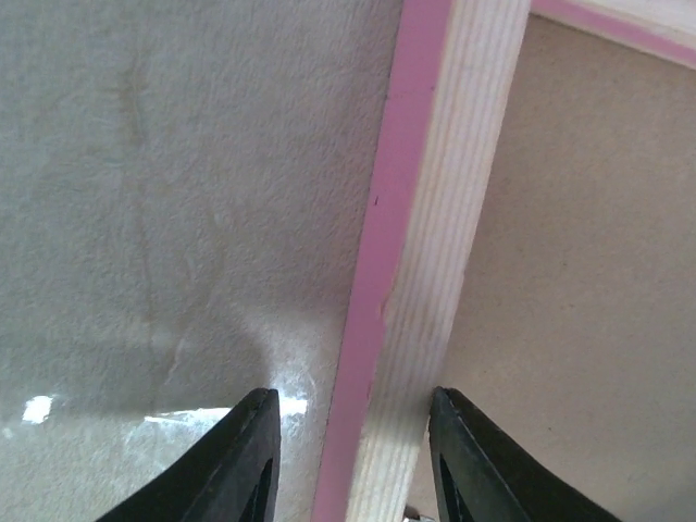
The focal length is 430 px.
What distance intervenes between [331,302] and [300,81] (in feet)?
0.156

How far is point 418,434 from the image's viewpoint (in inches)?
3.82

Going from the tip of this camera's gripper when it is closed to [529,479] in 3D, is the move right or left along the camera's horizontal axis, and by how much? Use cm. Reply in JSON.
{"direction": "right", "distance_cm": 2.2}

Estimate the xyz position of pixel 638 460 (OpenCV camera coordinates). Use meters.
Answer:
(0.097, 0.067, 0.142)

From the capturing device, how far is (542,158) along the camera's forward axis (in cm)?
10.3

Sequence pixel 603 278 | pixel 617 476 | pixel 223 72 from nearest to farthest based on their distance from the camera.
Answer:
pixel 223 72 → pixel 603 278 → pixel 617 476

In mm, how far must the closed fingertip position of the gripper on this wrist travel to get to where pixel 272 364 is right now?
22

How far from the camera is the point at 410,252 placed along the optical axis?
0.286 ft

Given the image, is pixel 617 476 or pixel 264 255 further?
pixel 617 476

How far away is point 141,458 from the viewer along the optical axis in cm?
9.6

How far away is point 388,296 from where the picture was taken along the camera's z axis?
0.291ft

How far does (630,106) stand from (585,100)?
1.3 centimetres

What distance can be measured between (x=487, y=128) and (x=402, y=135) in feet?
0.056

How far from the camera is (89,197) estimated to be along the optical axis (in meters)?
0.077

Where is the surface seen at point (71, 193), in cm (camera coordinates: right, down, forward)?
(-5.0, -1.2, 7.5)

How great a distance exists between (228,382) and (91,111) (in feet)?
0.200

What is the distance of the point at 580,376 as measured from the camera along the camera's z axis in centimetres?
12.5

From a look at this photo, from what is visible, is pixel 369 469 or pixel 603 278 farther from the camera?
pixel 603 278

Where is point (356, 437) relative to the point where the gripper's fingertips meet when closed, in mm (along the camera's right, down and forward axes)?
(0, 6, 1)

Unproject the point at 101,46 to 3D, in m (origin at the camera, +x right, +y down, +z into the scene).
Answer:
(-0.042, -0.036, 0.070)

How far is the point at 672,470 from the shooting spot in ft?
0.485

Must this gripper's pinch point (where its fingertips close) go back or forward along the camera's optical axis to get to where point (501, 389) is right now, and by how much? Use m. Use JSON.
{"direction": "forward", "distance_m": 0.024}

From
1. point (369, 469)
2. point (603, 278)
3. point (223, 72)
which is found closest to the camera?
point (223, 72)

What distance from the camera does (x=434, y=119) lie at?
8.2 centimetres

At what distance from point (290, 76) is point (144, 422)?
0.262 ft

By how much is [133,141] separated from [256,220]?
0.026 m

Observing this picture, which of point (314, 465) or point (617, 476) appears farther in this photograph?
point (617, 476)
